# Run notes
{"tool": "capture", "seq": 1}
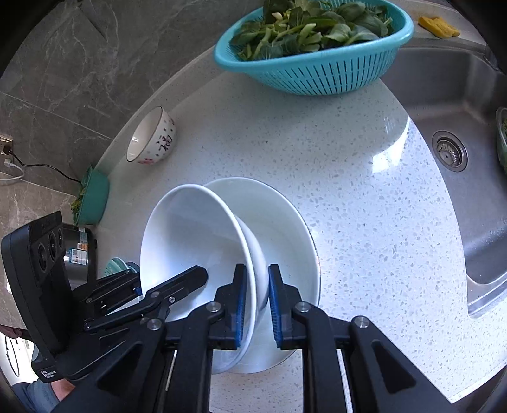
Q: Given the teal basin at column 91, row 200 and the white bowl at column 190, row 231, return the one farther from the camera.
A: The teal basin is deeper.
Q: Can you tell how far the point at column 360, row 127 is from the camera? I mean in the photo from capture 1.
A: Maybe 14.5 centimeters.
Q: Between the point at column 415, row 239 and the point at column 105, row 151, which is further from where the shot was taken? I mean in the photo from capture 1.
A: The point at column 105, row 151 sits farther back.
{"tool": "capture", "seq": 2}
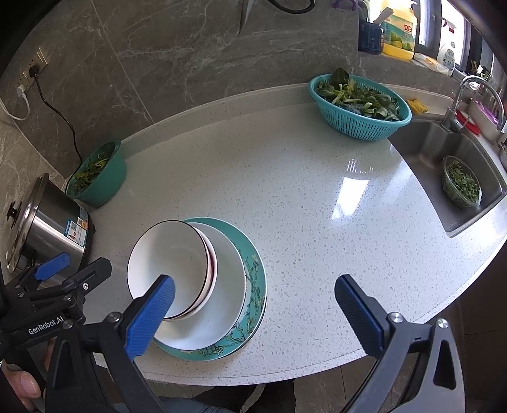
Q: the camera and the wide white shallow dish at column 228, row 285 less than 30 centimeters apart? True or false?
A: True
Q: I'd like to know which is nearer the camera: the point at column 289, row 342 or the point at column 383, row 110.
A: I'd say the point at column 289, row 342.
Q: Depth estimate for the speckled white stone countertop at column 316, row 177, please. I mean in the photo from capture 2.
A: I'd say 29.9 centimeters.
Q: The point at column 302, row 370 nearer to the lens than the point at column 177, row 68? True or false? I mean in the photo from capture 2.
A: True
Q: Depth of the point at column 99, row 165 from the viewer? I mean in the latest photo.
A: 32.3 centimeters or so.
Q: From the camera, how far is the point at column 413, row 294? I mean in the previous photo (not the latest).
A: The depth is 9.9 centimeters.
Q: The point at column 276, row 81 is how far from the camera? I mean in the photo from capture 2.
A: Around 36.6 centimeters.
